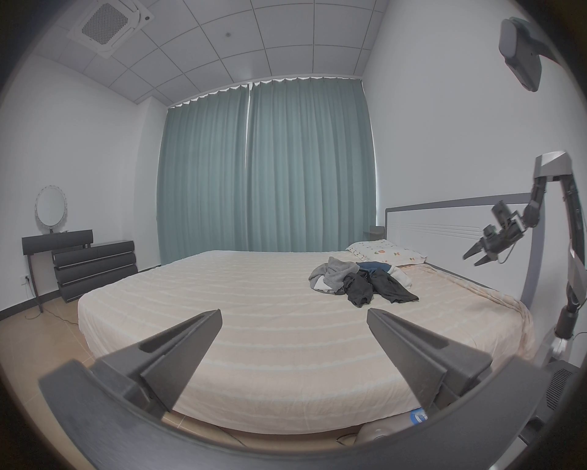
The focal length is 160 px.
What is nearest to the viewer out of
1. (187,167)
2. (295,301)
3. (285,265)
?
(295,301)

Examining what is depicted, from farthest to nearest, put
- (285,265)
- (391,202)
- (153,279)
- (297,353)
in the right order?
(391,202), (285,265), (153,279), (297,353)

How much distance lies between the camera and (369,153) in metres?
1.818

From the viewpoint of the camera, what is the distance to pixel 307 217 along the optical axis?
195.5 cm

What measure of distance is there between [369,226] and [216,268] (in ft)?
5.944

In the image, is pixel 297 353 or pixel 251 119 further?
pixel 251 119

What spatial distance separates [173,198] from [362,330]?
2.808m

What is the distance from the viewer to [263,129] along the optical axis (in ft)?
6.210

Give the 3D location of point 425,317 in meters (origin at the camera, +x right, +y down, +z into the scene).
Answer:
(0.462, 0.287, 0.410)

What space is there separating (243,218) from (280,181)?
679 millimetres

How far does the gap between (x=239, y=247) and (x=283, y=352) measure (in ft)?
6.048

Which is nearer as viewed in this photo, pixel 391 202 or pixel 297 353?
pixel 297 353

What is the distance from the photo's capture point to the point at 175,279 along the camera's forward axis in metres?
0.791

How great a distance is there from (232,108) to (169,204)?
69.65 inches

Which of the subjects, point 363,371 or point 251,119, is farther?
point 251,119

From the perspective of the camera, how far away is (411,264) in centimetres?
95.9

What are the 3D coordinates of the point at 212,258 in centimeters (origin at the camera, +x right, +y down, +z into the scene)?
(-73.6, 22.0, 134.9)

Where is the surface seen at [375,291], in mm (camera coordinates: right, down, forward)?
(379, 261, 651)

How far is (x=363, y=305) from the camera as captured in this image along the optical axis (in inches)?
22.16

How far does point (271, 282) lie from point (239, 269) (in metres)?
0.335

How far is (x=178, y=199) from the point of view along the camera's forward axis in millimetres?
2091

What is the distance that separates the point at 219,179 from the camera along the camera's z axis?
2.009 meters

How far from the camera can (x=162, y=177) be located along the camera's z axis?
2.082 meters
